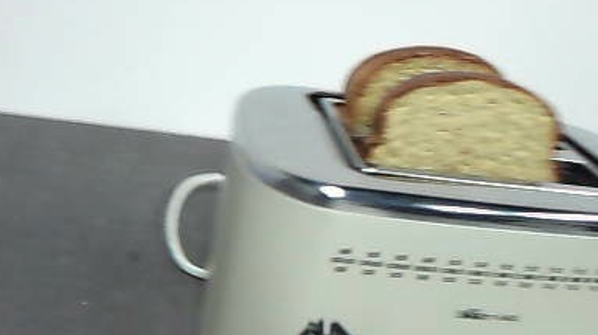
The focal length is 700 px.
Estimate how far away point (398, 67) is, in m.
0.397
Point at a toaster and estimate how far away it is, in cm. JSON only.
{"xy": [507, 300], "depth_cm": 34.2}
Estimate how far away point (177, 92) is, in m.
0.797
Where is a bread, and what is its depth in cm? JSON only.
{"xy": [448, 121], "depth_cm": 35.4}
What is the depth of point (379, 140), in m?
0.350
